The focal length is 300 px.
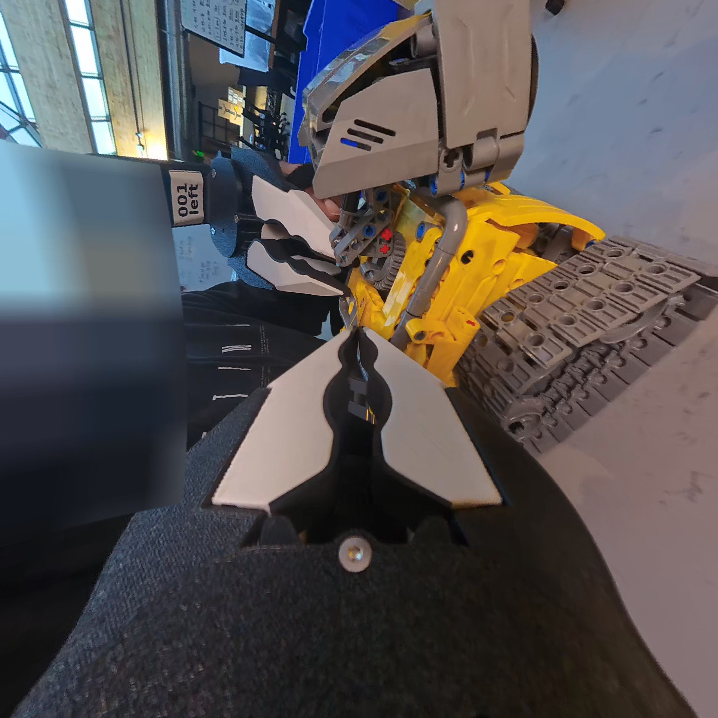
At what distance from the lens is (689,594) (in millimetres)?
125

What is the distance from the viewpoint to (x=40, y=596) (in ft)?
0.651

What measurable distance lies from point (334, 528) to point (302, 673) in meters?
0.312

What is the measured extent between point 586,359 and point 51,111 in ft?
20.465

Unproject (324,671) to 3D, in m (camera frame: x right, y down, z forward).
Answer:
(-0.005, 0.041, 0.040)

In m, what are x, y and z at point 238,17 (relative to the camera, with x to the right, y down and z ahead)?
(-0.641, -1.822, 1.607)

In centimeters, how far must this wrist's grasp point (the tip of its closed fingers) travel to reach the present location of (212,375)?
26.3

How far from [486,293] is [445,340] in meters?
0.029

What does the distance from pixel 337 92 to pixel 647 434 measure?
0.618ft

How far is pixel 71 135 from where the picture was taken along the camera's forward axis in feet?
13.003

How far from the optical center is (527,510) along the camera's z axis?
62 millimetres

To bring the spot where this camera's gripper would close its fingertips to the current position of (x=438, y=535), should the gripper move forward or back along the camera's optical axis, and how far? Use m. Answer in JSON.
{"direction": "back", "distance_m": 0.095}

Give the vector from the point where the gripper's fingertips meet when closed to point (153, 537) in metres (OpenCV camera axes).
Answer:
(-0.039, 0.048, -0.095)

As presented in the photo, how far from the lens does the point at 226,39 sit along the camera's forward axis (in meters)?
1.668

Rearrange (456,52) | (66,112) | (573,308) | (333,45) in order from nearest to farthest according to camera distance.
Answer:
(456,52), (573,308), (333,45), (66,112)

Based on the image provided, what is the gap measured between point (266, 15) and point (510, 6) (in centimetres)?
306.8

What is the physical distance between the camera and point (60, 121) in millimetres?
3864

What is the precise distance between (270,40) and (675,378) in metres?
2.593

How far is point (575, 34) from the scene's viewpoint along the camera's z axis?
0.186m

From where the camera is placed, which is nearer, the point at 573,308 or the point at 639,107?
the point at 573,308

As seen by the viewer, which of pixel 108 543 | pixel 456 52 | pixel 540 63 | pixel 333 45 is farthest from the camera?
pixel 333 45

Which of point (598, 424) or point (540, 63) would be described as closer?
point (598, 424)

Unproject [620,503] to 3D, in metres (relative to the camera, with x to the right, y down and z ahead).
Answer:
(0.129, 0.071, 0.149)

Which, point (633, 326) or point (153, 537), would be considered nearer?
point (153, 537)

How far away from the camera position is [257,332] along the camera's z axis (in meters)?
0.405

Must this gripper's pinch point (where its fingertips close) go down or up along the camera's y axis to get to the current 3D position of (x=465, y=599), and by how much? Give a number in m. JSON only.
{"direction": "down", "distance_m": 0.051}

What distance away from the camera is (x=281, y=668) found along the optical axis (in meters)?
0.040
